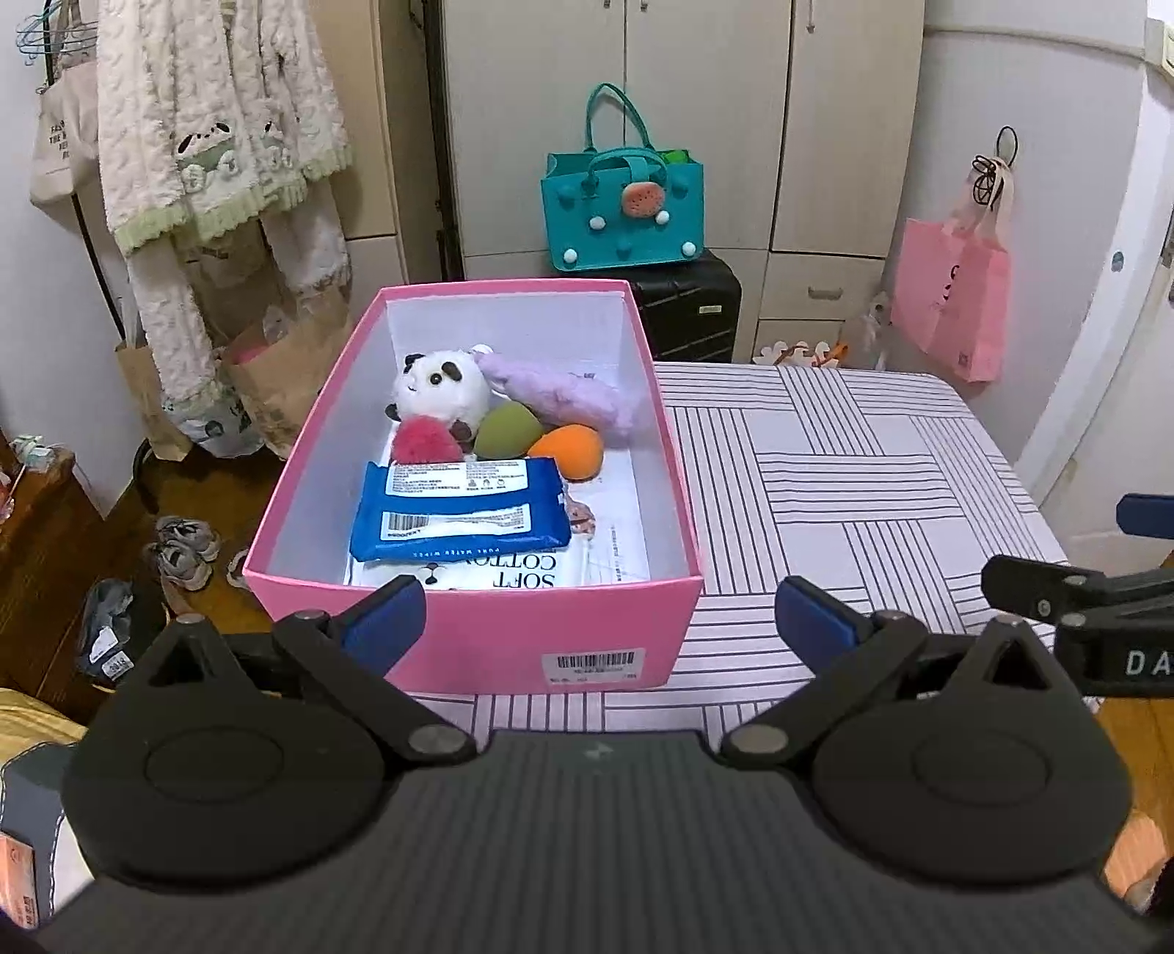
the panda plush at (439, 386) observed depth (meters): 0.383
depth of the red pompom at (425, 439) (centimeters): 36.9
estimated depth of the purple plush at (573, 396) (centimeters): 38.7
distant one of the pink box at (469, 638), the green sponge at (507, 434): green sponge
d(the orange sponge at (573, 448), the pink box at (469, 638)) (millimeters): 184
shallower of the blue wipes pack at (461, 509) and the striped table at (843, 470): blue wipes pack
